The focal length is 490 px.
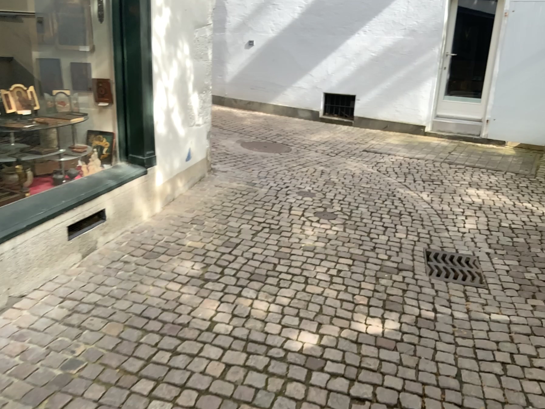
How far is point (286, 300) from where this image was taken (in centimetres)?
286

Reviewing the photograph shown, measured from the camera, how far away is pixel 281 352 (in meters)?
2.35

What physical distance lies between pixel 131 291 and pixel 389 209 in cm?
275

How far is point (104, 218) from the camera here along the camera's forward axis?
10.7 feet

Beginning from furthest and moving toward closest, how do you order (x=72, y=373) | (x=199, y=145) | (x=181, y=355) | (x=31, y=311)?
(x=199, y=145) > (x=31, y=311) > (x=181, y=355) > (x=72, y=373)

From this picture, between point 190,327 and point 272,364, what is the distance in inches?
19.3

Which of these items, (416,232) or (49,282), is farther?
(416,232)

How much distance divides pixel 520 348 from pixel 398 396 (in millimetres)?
874

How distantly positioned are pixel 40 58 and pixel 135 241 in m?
1.58

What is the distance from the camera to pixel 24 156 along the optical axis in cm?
321

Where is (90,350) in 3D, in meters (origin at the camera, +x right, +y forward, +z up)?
(-0.83, 2.24, -0.67)

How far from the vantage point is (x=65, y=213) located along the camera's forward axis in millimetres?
2871

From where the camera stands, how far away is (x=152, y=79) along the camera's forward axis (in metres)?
3.75

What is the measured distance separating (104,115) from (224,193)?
1399 mm

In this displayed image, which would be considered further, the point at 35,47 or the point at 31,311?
the point at 35,47

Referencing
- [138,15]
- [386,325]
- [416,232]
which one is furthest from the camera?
[416,232]

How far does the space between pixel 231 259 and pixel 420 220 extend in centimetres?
199

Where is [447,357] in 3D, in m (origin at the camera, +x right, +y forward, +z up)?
(0.88, 2.44, -0.76)

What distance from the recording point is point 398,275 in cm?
333

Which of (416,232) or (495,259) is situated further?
(416,232)

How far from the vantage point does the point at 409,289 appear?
3.15 m

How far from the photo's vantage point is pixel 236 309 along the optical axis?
8.88 feet

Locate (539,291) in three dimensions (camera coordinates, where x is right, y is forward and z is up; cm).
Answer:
(176, 323, -57)
